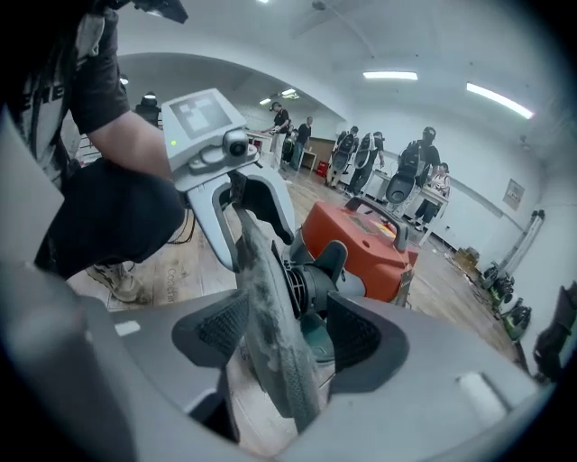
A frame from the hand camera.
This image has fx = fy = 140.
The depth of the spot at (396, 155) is 298.6 cm.
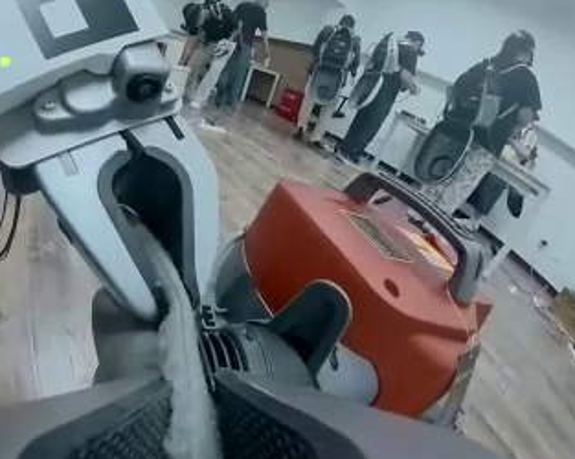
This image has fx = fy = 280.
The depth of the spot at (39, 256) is 48.5 cm.
